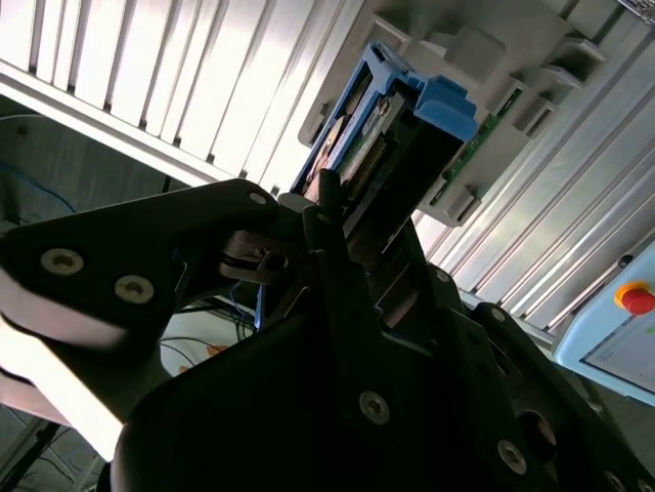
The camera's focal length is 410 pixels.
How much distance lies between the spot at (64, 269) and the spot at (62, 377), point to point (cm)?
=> 1.8 cm
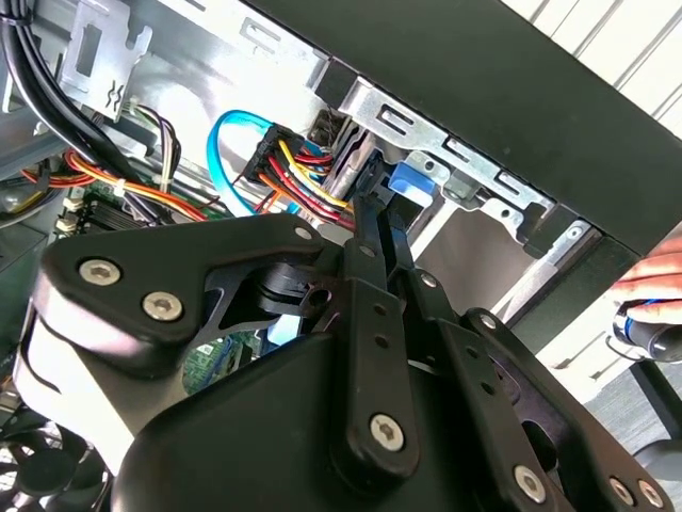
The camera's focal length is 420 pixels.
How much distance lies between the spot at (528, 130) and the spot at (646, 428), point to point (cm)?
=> 208.3 cm
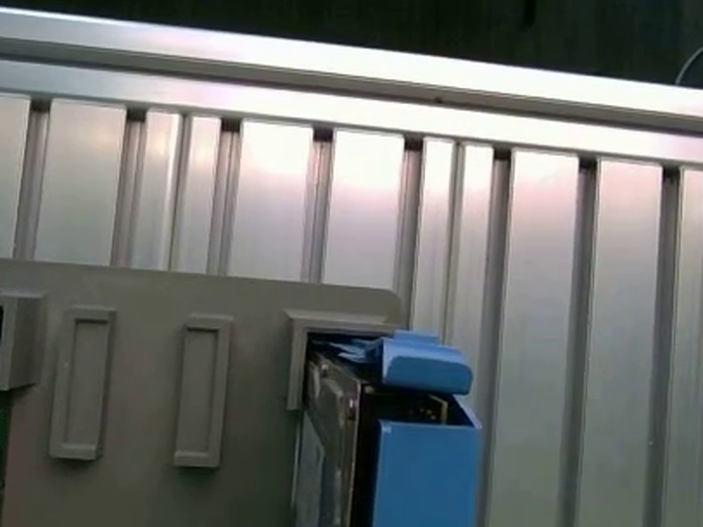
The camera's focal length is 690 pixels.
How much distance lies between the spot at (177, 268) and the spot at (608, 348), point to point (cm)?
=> 19.1 cm
